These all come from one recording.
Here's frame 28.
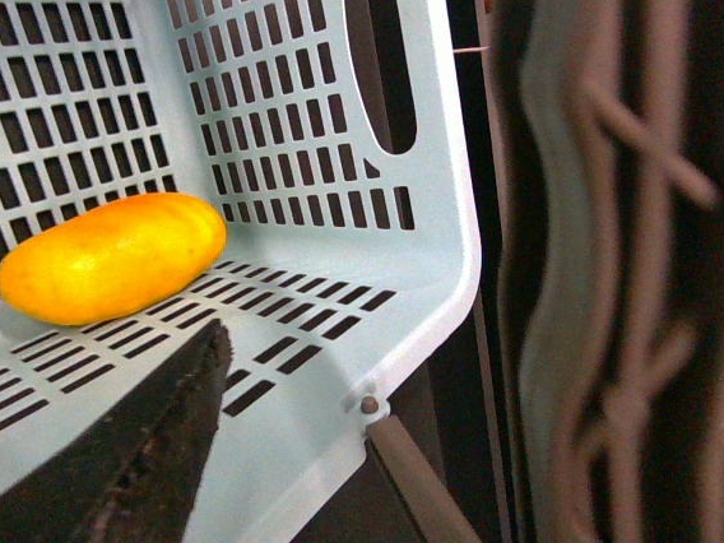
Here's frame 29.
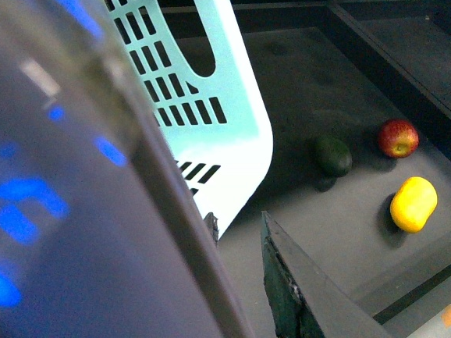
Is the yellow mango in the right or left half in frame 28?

left

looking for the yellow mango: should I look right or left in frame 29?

right

